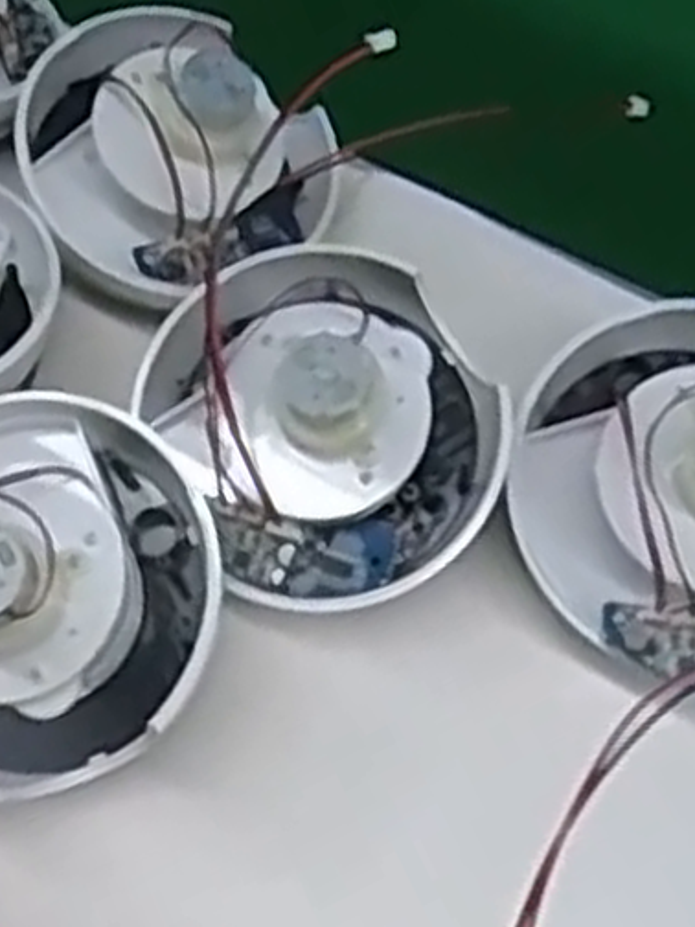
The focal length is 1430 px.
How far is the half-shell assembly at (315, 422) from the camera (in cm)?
41.1
